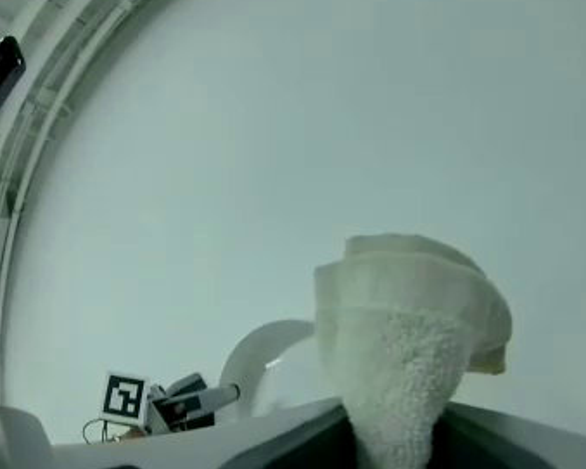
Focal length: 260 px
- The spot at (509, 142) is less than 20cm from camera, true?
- No
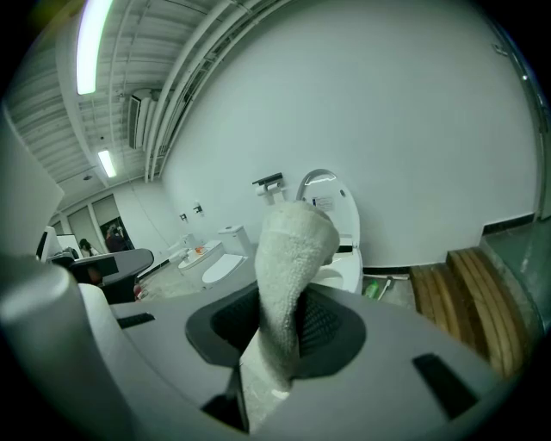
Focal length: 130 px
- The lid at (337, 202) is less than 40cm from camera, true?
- No
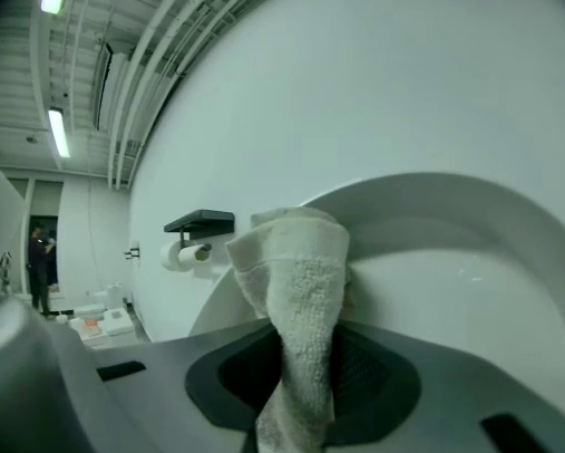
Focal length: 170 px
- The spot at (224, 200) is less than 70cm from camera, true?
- Yes
